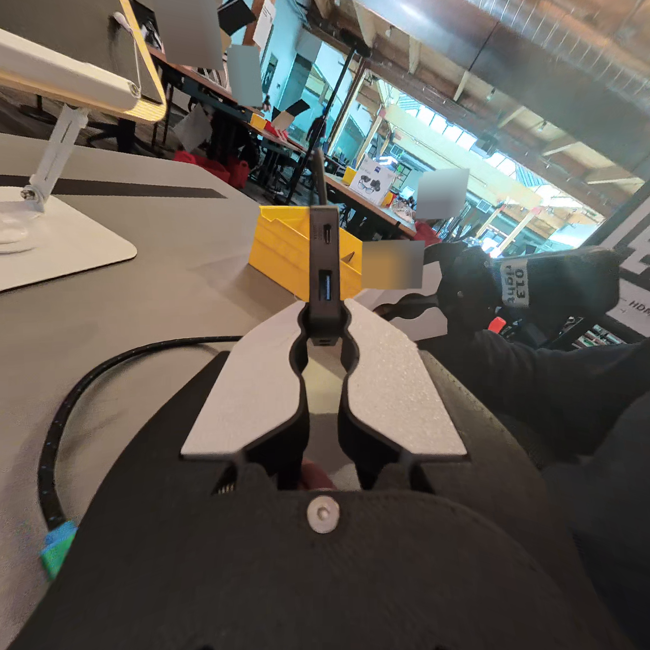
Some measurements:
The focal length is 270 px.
For the flat black switch box at column 324, row 267 and the spot at column 462, row 78, which is farther from the camera?
spot at column 462, row 78
The spot at column 569, row 446 and the spot at column 556, row 123: which is further from the camera?
spot at column 556, row 123
distance the flat black switch box at column 324, row 267 and the spot at column 227, row 360
Use millimeters. Digits only.
54
